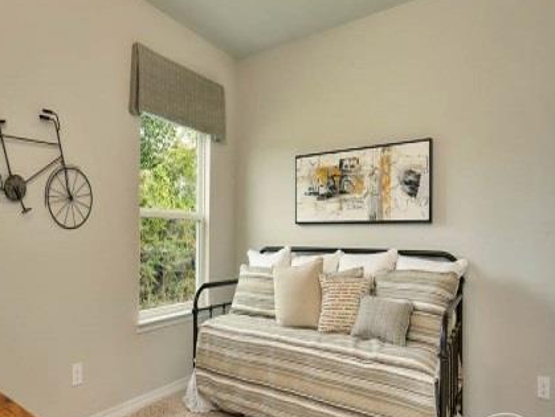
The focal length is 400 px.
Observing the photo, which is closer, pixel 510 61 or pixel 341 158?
pixel 510 61

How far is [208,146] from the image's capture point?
3274 mm

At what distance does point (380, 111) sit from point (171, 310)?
2.06m

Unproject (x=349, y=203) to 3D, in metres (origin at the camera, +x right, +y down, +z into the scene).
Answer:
(0.51, -0.03, 2.90)

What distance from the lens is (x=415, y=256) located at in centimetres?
262

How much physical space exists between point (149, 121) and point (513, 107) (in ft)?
7.54

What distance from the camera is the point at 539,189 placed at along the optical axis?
7.58 feet

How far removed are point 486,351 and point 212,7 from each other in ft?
9.24

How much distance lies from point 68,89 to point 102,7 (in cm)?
58

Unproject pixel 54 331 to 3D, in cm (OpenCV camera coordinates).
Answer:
(-123, 68, 210)

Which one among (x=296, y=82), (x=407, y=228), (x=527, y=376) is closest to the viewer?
(x=527, y=376)

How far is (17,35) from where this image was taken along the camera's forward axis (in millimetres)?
2024

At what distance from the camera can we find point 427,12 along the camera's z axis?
2.73 metres

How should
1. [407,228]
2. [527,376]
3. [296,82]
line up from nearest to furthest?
[527,376]
[407,228]
[296,82]

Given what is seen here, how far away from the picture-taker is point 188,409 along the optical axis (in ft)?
8.04

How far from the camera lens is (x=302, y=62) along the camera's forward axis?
322 centimetres

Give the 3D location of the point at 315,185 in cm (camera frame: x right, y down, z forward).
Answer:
(28, -16, 304)

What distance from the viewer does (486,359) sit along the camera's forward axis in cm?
238

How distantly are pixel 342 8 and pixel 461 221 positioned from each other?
1.63 meters

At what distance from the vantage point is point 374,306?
7.18 ft

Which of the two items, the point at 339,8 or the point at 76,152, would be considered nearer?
the point at 76,152

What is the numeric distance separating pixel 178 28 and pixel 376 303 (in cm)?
236

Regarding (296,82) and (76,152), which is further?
(296,82)
